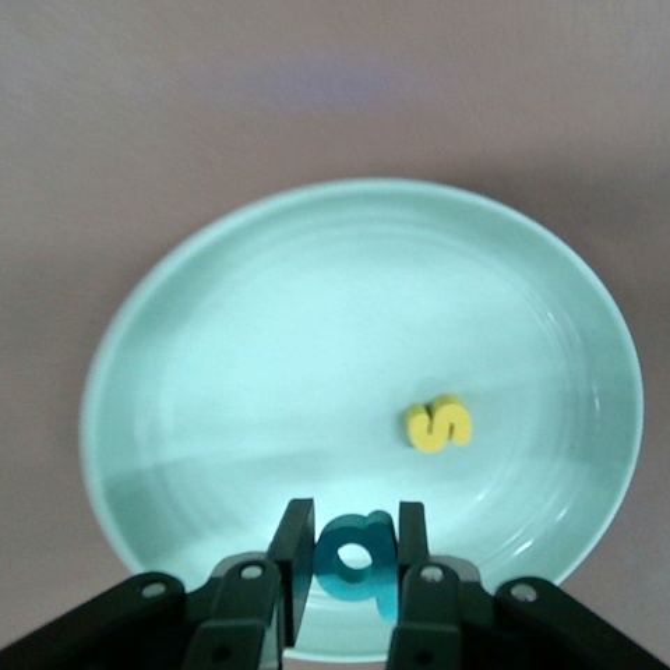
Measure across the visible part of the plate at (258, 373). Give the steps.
Real size ≈ 18.7 cm
Opposite edges: (87, 382), (641, 385)
Size in the image = √((641 − 87)² + (385 − 382)²) = 554 px
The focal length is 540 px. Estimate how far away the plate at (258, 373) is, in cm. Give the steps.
Depth = focal length × real size / size in the image = 540 × 18.7 / 554 = 18.2 cm
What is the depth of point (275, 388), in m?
0.203
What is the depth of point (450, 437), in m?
0.210
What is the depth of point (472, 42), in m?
0.171
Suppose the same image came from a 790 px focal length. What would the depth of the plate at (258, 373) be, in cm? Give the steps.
Depth = focal length × real size / size in the image = 790 × 18.7 / 554 = 26.7 cm
